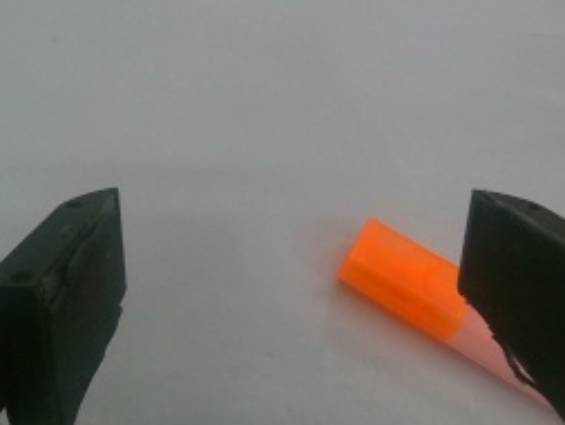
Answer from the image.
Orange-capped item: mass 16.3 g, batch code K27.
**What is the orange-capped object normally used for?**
It is used for marking text in a bright colour so that it stands out.

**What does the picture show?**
An orange-capped highlighter lies on a plain pale surface, partly hidden by the right one of two black gripper jaws.

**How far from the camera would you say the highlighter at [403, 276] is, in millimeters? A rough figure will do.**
156mm

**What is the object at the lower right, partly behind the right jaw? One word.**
Highlighter

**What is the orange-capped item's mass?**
16.3 g

